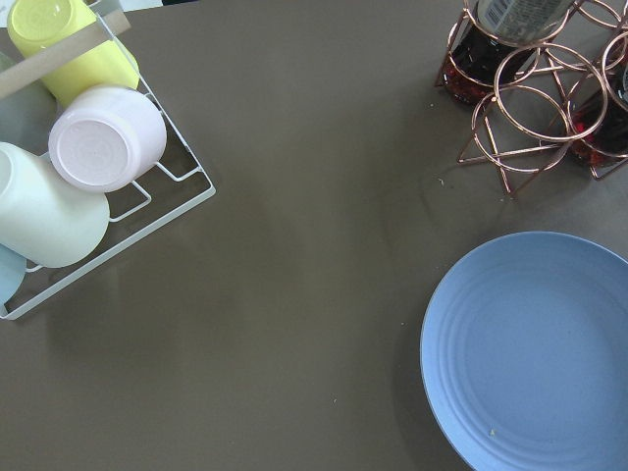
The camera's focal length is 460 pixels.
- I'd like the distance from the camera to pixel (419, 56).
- 495 mm.
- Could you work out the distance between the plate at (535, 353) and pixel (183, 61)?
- 461 mm.
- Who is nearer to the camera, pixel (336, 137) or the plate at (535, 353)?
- The plate at (535, 353).
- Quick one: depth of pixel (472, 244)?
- 438 mm.
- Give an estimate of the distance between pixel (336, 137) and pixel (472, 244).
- 173 mm.
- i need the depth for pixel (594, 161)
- 438 mm.
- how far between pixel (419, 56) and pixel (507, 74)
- 114 mm.
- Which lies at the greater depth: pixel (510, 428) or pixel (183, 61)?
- Pixel (183, 61).
